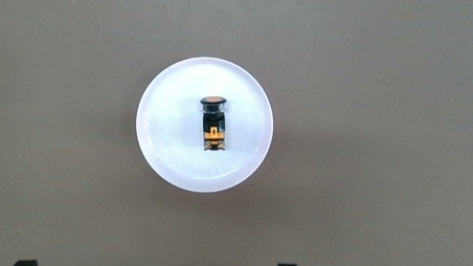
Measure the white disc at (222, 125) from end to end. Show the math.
Physical span ~ 18.5 cm
Edges: (136, 125), (272, 125)
Span in pixels = 272 - 136 = 136 px
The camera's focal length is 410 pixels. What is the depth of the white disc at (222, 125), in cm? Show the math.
Distance = focal length * physical span / span in pixels = 410 * 18.5 / 136 = 55.8 cm
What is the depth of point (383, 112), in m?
0.546
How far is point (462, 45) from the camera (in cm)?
52.4
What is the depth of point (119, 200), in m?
0.596
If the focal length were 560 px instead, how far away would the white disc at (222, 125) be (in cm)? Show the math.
Distance = focal length * physical span / span in pixels = 560 * 18.5 / 136 = 76.2 cm
